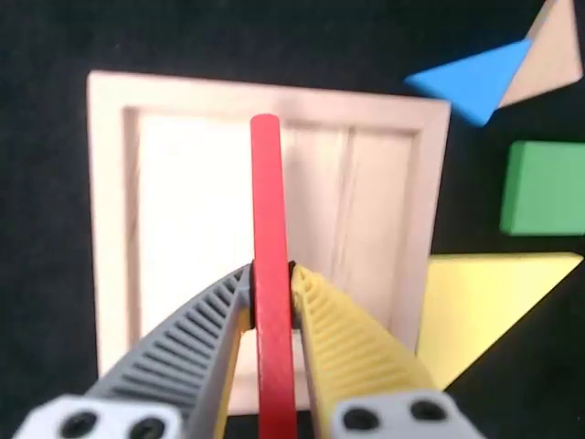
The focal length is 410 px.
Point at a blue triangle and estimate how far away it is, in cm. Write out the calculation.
Position in the image: (473, 81)
Edge pixels: (467, 58), (487, 121)
Span in pixels = sqrt((487 - 467)**2 + (121 - 58)**2) = 66 px
Real span ~ 2.5 cm
Distance = focal length * real span / span in pixels = 410 * 2.5 / 66 = 15.5 cm
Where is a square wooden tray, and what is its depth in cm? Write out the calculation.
Position in the image: (169, 137)
Edge pixels: (92, 222), (434, 212)
Span in pixels = sqrt((434 - 92)**2 + (222 - 212)**2) = 342 px
Real span ~ 12.8 cm
Distance = focal length * real span / span in pixels = 410 * 12.8 / 342 = 15.3 cm
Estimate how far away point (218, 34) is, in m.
0.14
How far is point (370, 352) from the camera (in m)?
0.09
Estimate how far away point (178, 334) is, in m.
0.10
